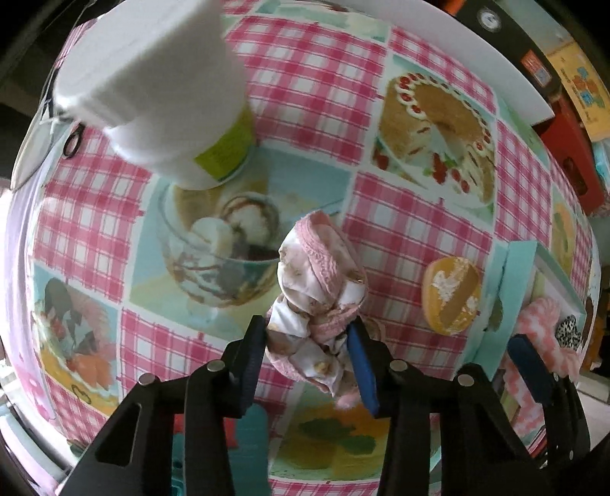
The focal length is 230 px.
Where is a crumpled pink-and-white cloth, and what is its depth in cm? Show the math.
Position in the image: (320, 301)
Opposite edges: (271, 306), (359, 311)
Span in pixels = √((359 - 271)² + (311 - 306)²) = 88 px
Actual span ≈ 4.1 cm
Depth = focal length · actual span / span in pixels = 230 · 4.1 / 88 = 10.7 cm
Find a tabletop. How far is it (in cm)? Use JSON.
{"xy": [305, 88], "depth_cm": 12.1}
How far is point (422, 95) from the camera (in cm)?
12.7
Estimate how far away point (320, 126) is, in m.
0.124
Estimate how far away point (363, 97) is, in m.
0.124
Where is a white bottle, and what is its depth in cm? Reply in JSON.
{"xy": [153, 88], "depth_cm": 3.3}
